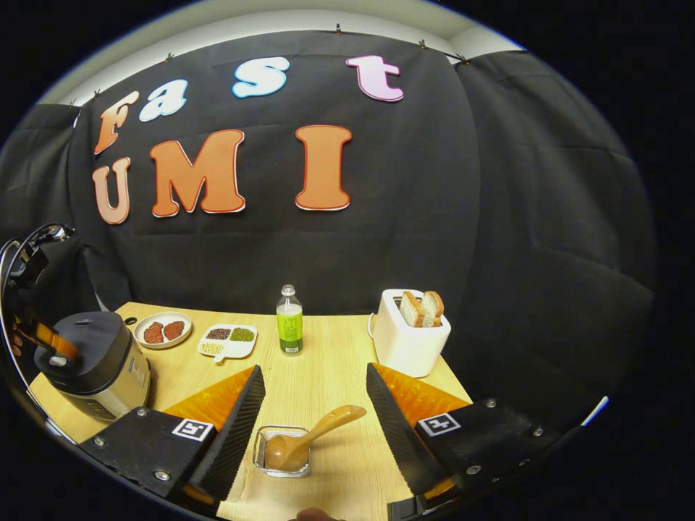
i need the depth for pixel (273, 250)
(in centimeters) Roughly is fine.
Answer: Roughly 71 cm.
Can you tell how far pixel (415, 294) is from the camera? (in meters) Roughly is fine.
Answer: Roughly 0.57 m.
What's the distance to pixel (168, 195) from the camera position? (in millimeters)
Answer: Roughly 584 mm.
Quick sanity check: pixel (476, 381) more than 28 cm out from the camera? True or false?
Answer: True.
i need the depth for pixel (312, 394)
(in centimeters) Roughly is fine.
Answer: Roughly 41 cm.
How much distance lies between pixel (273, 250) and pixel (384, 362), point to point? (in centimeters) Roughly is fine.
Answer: Roughly 50 cm.
